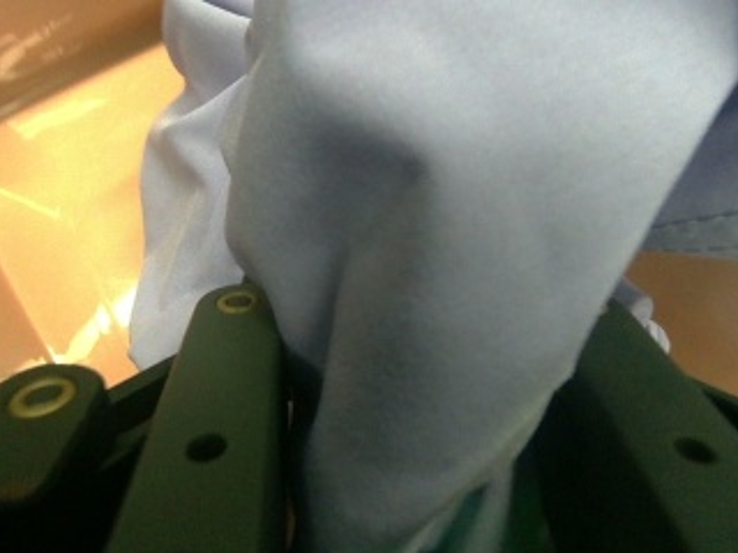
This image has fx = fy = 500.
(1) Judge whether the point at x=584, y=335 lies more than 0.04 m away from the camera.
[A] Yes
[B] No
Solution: [A]
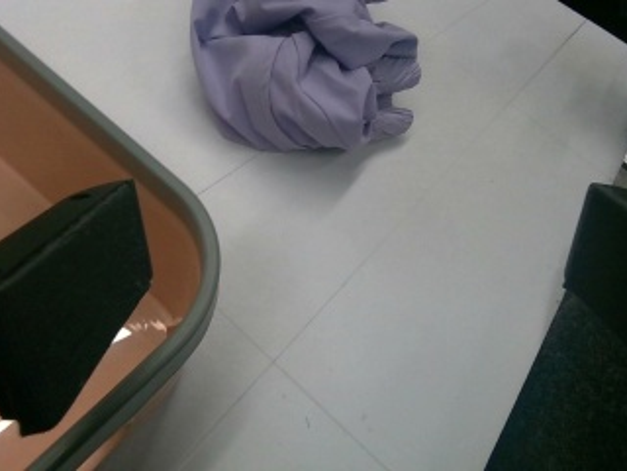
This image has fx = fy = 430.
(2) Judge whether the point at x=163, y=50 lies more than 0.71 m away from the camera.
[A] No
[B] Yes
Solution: [A]
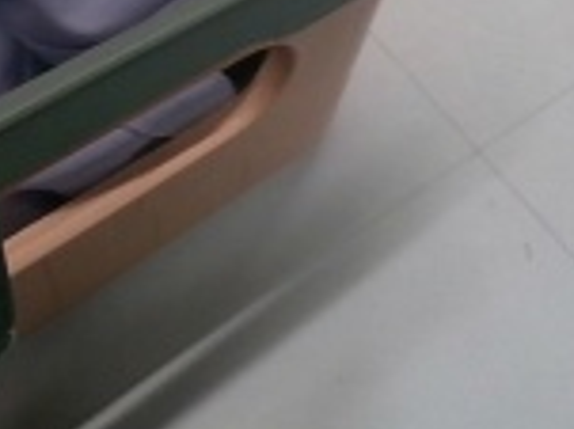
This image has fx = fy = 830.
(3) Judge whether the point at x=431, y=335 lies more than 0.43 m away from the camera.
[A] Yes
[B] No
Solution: [B]
